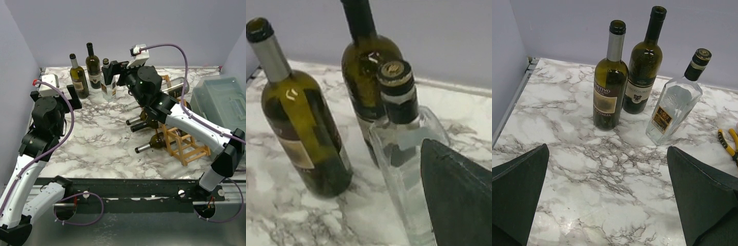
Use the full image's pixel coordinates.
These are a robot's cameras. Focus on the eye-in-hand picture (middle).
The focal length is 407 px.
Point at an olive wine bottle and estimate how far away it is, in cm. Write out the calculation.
Position in the image: (307, 132)
Edge pixels: (267, 120), (322, 95)
Apparent size = sqrt((322 - 267)^2 + (120 - 95)^2) = 60 px
Actual size ≈ 7.0 cm
Distance = focal length * actual size / apparent size = 407 * 7.0 / 60 = 47.5 cm
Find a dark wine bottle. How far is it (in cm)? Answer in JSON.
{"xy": [364, 69], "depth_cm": 45.5}
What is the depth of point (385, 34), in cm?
66.8
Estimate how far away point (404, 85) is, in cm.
32.3
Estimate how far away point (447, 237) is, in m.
0.119
